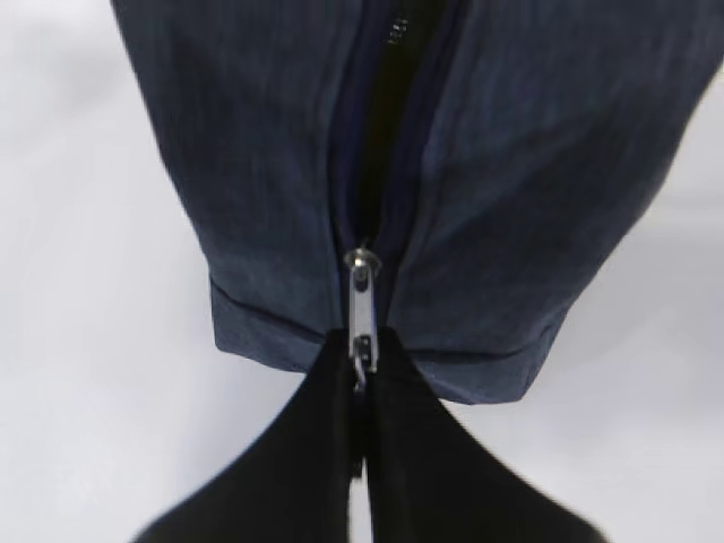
The estimated depth of the surface at (x=109, y=301) from the camera is 283mm.
The surface at (x=109, y=301) lies at a distance from the surface at (x=670, y=319) of about 270mm.
The real-world distance between the surface at (x=408, y=500) and the surface at (x=618, y=332) is approximately 222mm.
The range from the camera to the surface at (x=569, y=332) is 256mm.
In camera coordinates, the surface at (x=670, y=319) has a depth of 254mm.
The actual distance between the surface at (x=403, y=384) and the surface at (x=74, y=308) is close to 245mm.
